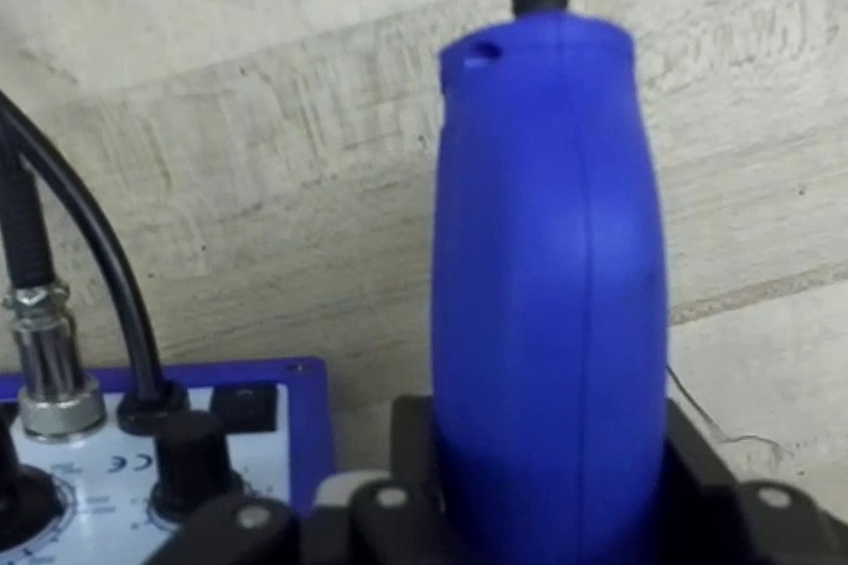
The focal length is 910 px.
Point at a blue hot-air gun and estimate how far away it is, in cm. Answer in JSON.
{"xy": [547, 226], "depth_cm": 12.4}
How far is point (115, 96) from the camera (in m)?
0.204
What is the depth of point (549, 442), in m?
0.132
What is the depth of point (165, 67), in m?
0.202
